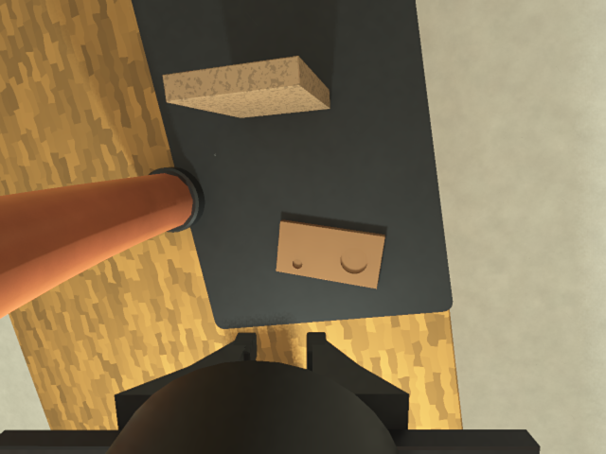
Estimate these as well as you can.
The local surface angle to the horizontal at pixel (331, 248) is 0°.
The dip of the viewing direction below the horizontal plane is 72°.
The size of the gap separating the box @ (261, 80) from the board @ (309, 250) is 0.14 m.
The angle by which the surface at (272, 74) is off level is 0°.
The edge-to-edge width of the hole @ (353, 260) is 0.04 m.
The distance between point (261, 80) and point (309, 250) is 0.24 m.
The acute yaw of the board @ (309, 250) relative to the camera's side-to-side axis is 6°.
